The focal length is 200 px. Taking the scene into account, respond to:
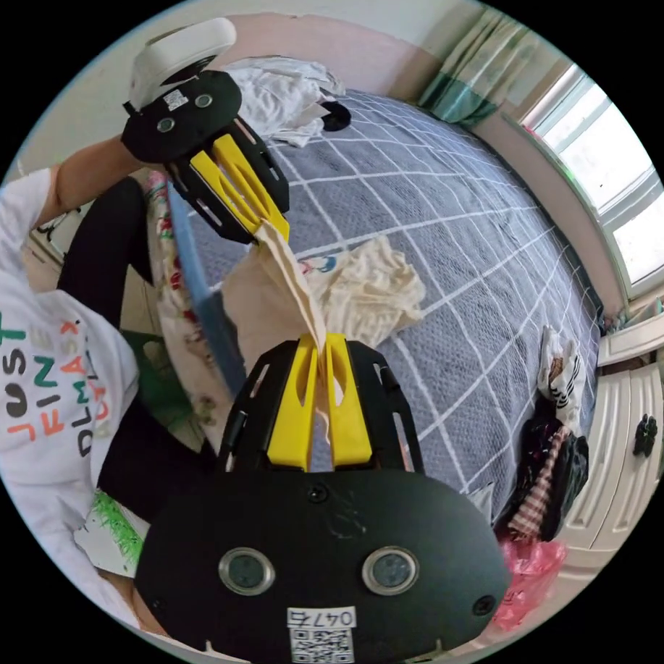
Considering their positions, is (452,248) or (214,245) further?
(452,248)

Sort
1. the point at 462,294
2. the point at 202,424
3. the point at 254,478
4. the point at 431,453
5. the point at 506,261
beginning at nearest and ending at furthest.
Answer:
1. the point at 254,478
2. the point at 202,424
3. the point at 431,453
4. the point at 462,294
5. the point at 506,261

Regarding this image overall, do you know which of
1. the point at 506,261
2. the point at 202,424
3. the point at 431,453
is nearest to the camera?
the point at 202,424

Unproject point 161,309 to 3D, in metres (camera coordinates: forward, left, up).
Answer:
(0.283, 0.301, 0.041)

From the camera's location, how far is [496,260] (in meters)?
0.486

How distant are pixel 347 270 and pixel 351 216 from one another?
146 mm

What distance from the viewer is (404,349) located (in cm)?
34.0

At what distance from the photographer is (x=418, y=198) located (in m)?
0.465

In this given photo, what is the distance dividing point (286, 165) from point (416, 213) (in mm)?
344

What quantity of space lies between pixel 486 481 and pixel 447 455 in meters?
0.172

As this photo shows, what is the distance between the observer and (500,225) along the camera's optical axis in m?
0.567

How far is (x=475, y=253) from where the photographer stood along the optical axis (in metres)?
0.467

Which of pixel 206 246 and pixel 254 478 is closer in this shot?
pixel 254 478

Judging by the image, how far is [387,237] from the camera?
39.8 centimetres

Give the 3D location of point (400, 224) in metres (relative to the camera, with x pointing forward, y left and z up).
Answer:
(0.418, -0.158, 0.247)

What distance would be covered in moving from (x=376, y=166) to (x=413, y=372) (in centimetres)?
55.4

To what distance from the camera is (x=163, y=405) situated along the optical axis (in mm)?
441

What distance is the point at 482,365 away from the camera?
1.214 feet

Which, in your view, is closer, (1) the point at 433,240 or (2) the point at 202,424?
(2) the point at 202,424

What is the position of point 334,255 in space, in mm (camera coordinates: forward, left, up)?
(350, -5, 136)

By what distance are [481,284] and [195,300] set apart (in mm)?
628

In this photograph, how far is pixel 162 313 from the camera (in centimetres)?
28.2

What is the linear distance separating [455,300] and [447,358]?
0.140 m
